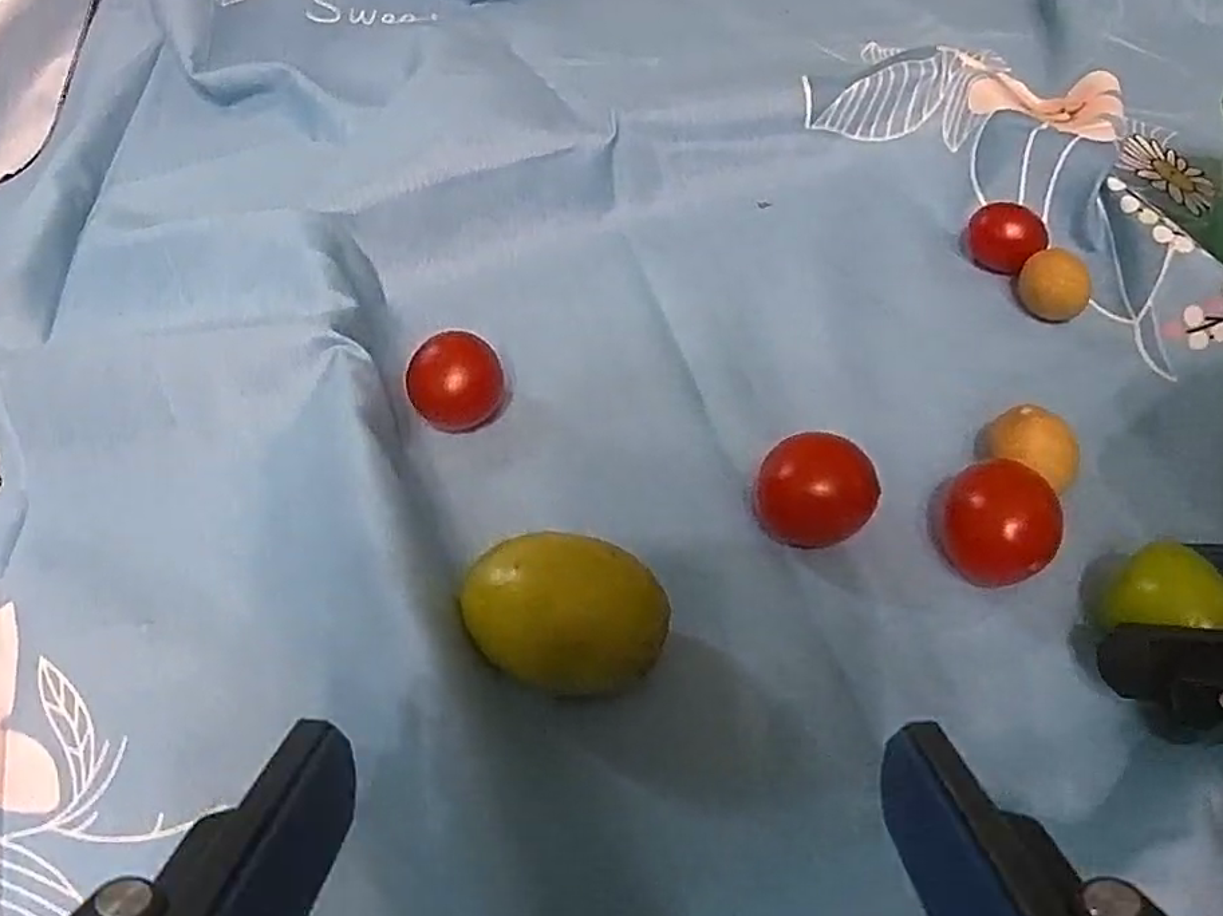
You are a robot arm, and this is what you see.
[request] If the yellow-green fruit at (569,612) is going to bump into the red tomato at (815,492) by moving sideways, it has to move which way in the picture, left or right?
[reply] Right
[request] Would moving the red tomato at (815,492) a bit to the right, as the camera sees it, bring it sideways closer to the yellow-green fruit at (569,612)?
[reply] No
